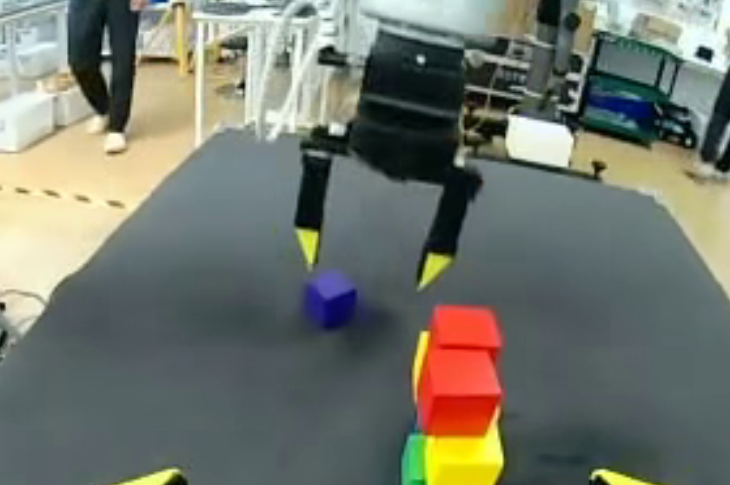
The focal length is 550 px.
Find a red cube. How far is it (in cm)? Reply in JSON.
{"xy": [457, 382], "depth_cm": 23.6}
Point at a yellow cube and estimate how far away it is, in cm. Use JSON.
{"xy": [462, 462], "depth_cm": 23.9}
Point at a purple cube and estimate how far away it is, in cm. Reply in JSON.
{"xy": [329, 293], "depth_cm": 42.5}
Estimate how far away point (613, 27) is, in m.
4.031
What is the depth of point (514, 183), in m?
0.740
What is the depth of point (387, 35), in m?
0.332
